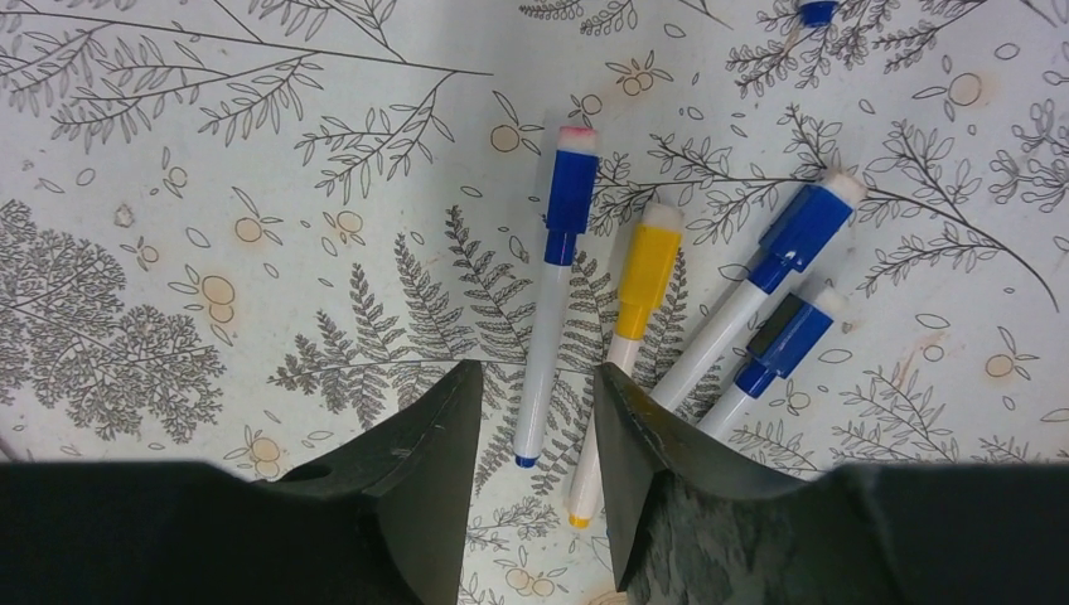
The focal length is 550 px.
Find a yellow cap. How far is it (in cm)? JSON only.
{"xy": [658, 233], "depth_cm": 16.0}
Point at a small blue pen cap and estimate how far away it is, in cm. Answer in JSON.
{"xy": [576, 144], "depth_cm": 15.5}
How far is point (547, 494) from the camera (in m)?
0.196
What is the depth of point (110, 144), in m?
0.169
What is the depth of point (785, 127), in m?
0.161
